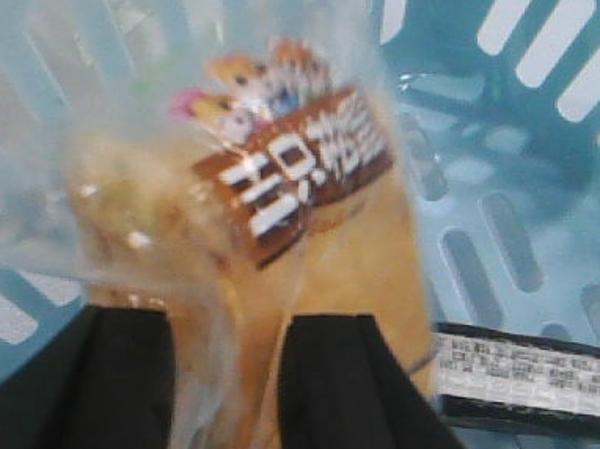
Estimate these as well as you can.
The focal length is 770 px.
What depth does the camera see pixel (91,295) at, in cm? 14.7cm
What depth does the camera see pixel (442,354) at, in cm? 22.5cm
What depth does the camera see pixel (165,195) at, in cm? 12.3cm
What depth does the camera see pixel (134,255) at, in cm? 12.7cm
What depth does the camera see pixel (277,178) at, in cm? 12.9cm
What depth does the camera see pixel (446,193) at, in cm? 29.6cm
